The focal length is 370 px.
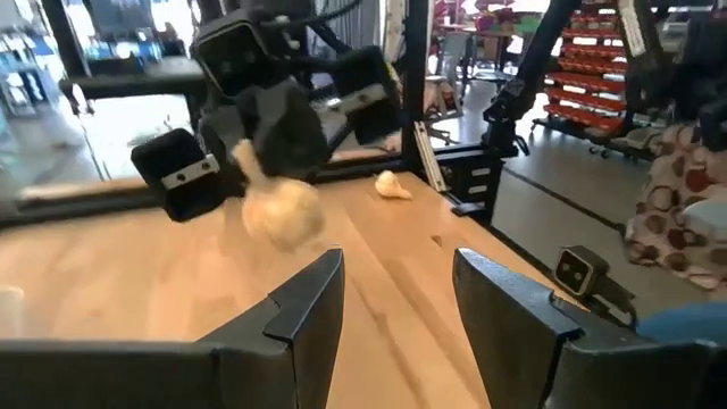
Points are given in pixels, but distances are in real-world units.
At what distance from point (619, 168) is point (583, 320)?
3633mm

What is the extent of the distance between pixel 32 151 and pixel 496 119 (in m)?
4.47

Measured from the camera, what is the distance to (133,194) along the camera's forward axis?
65.6 centimetres

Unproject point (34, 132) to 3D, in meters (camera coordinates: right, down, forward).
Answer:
(-3.706, -0.845, 4.062)

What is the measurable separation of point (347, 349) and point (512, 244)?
11.76 inches

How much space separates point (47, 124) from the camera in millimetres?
4392

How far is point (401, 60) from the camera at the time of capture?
68.8 cm

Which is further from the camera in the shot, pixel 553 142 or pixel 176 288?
pixel 553 142

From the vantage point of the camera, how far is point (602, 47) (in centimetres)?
323.6

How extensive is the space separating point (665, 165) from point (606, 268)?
1.76 metres

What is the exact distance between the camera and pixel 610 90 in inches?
127.94

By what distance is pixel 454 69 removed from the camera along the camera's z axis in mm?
3829

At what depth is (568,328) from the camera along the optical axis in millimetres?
61

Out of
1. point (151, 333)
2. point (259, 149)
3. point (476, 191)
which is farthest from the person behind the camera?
point (476, 191)

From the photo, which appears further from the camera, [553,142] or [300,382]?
[553,142]

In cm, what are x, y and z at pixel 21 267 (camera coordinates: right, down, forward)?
(-46.4, 8.0, 48.8)

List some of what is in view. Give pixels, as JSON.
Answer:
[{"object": "whitish garlic bulb", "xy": [281, 213]}]

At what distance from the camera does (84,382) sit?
0.116ft
